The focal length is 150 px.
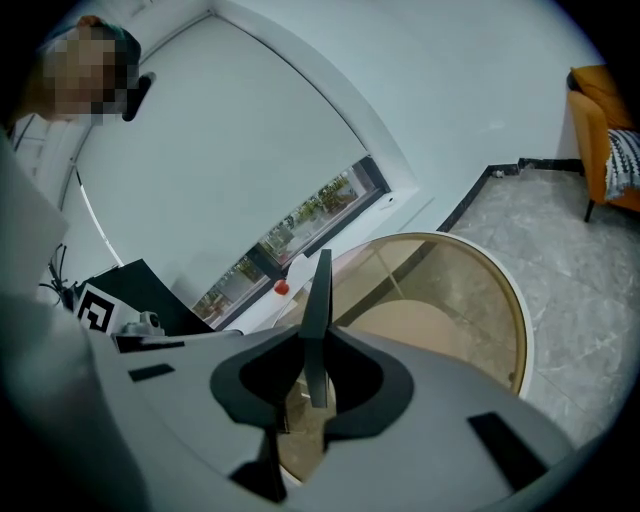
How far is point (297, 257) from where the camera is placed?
75.4 cm

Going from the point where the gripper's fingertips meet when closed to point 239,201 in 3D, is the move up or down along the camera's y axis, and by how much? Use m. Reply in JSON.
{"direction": "up", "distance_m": 0.325}

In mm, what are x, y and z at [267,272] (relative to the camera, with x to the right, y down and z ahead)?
(-309, 106, 888)

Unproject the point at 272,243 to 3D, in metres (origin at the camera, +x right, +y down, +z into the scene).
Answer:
(-0.320, -0.078, 1.023)

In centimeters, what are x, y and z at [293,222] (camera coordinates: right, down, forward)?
(-17.7, -22.6, 103.9)

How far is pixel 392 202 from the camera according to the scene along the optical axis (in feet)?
2.497

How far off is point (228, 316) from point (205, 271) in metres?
0.411

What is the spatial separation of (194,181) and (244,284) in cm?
74.6

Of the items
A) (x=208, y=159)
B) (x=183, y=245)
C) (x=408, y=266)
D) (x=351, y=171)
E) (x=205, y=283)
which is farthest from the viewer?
(x=351, y=171)

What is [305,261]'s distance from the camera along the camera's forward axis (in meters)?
0.744

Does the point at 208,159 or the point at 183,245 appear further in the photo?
the point at 183,245

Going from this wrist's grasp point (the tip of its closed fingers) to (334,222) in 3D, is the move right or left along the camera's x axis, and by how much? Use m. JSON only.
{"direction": "right", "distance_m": 0.111}

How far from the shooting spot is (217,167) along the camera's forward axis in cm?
63.1

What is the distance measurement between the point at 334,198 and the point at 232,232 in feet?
2.392

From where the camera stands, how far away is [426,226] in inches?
29.74

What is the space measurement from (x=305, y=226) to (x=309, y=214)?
0.090 metres

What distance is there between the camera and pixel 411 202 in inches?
26.98

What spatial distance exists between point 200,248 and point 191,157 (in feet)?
1.643

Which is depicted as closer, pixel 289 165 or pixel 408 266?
pixel 408 266

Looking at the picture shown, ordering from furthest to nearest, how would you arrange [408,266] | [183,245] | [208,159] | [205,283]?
1. [205,283]
2. [183,245]
3. [208,159]
4. [408,266]

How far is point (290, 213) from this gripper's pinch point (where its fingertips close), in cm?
73.3

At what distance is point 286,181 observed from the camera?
0.723 meters

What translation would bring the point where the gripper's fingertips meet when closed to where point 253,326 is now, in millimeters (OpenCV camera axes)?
(-335, 322, 612)

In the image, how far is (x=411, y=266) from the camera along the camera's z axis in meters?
0.435

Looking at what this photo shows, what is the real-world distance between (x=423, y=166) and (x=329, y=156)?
0.506 meters

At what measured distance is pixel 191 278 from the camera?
75.2 centimetres
